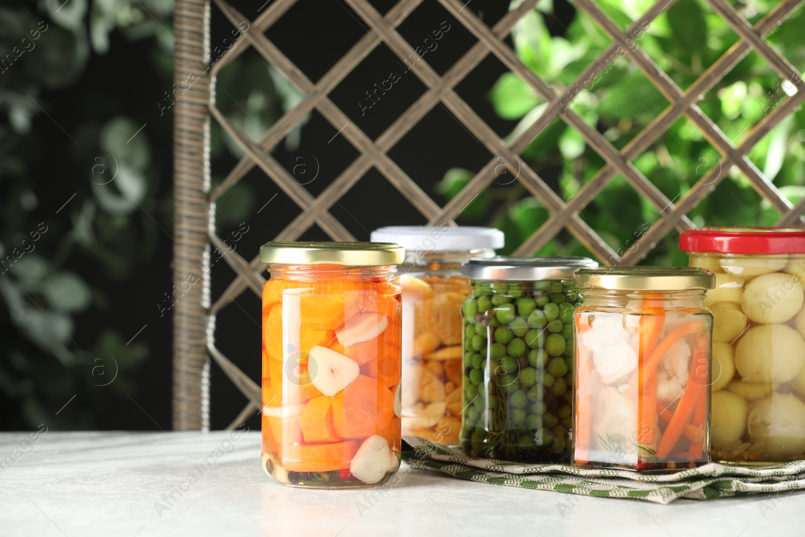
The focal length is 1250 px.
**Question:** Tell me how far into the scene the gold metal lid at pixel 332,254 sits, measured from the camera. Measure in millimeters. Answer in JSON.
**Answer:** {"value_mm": 583}

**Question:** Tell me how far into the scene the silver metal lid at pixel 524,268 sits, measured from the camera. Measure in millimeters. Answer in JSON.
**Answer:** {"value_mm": 621}

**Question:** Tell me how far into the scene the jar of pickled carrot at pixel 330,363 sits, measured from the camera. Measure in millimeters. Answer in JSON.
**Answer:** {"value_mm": 586}

